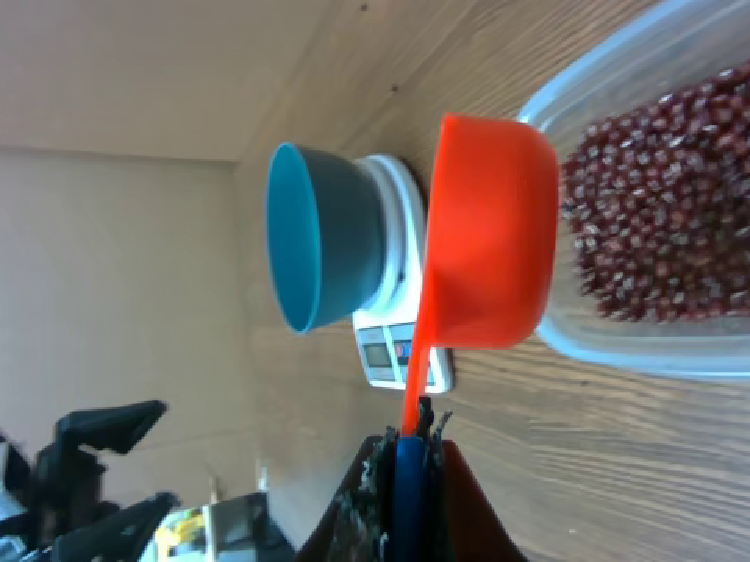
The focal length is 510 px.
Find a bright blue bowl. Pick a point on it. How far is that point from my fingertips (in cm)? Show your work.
Where the fingertips would meet: pixel (424, 464), depth: about 9.5 cm
Bright blue bowl: pixel (324, 205), depth: about 37.9 cm
Ahead = object depth - fingertip depth = 37.9 - 9.5 = 28.4 cm
Right of the fingertips: about -7.5 cm
Down from the fingertips: about -9.0 cm
Total distance = sqrt(ahead^2 + right^2 + down^2) = sqrt(28.4^2 + (-7.5)^2 + (-9.0)^2) = 30.7 cm
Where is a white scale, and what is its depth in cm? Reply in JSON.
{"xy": [386, 314], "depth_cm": 47.3}
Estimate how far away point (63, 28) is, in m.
0.599
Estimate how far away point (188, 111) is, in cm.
86.8
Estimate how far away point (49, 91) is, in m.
0.748
